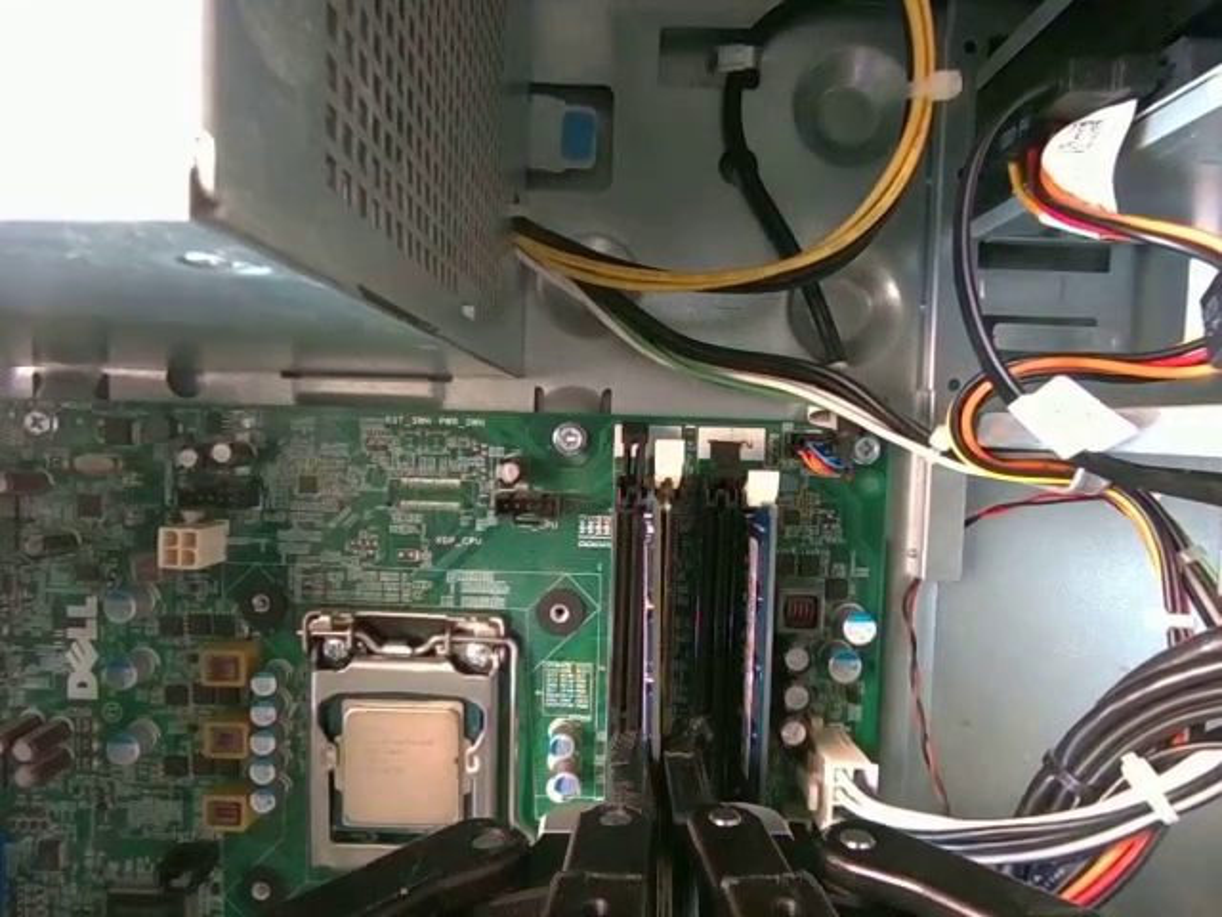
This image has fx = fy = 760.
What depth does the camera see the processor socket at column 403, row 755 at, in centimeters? Relative to the camera, the processor socket at column 403, row 755 sits at a depth of 18.5 centimeters.
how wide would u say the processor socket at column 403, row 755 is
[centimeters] Width-wise, the processor socket at column 403, row 755 comes in at 3.2 centimeters.
